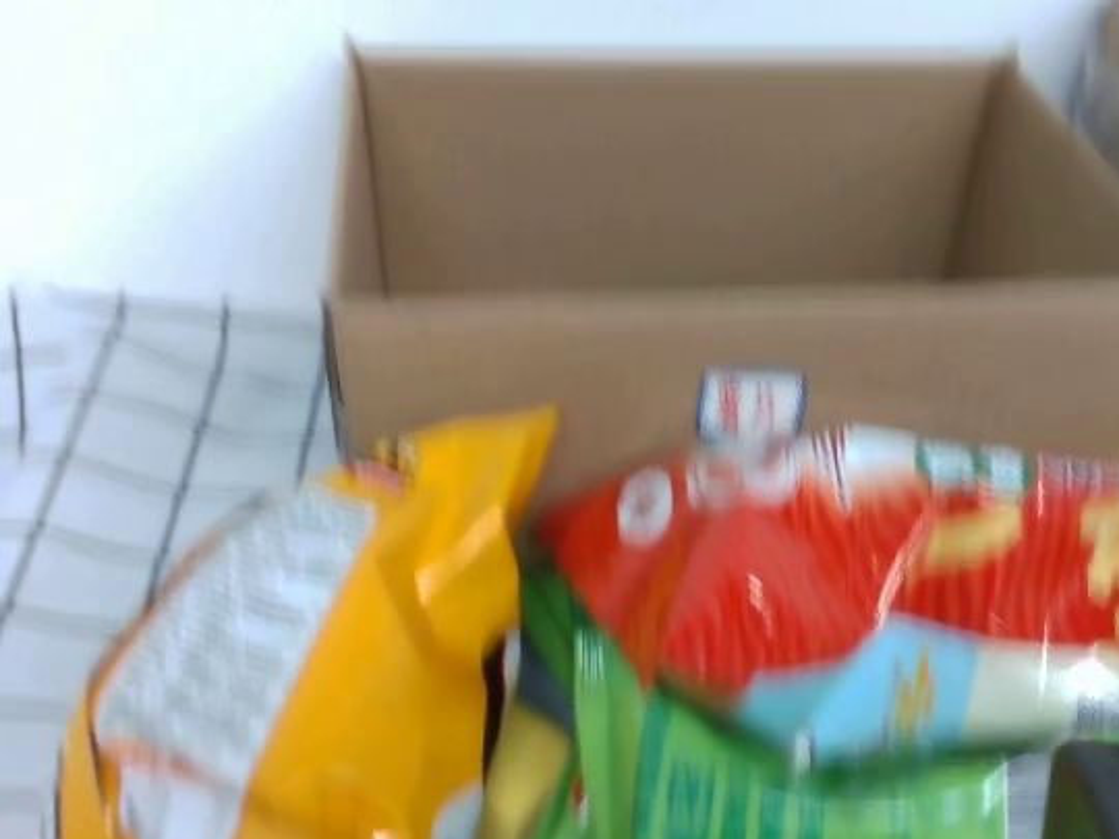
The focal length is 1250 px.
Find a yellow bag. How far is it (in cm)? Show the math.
Position in the image: (270, 806)
Opposite edges: (100, 666), (480, 740)
Span in pixels = √((480 − 100)² + (740 − 666)²) = 387 px
True span ≈ 10.9 cm
Depth = focal length × true span / span in pixels = 1250 × 10.9 / 387 = 35.2 cm
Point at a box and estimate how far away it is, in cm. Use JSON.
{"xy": [577, 237], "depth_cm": 62.3}
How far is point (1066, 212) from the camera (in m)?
0.54
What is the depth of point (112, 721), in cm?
33.0
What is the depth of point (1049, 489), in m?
0.35
